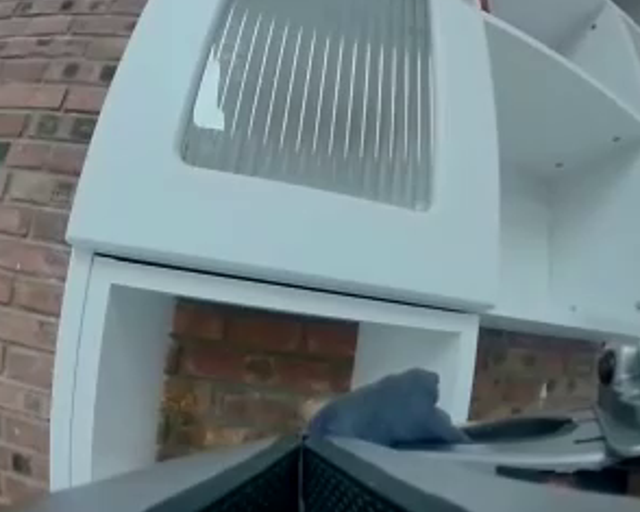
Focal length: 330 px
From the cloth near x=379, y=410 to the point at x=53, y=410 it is 204 mm.
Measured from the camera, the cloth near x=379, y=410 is 155 mm away.
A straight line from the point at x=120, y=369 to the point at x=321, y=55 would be 287 mm long.
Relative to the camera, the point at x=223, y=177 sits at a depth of 196 mm.
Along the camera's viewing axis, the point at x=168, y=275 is 194 mm out.
